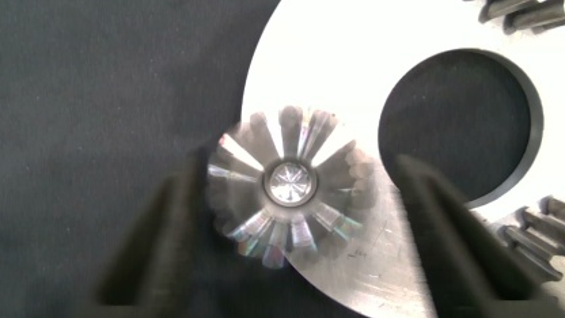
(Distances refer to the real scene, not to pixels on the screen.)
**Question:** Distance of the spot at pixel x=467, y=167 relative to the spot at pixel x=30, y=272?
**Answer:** 6.4 inches

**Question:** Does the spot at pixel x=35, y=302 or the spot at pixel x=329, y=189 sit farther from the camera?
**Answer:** the spot at pixel x=35, y=302

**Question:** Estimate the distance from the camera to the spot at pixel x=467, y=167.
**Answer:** 5.9 inches

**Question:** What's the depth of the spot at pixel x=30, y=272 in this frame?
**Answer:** 6.3 inches

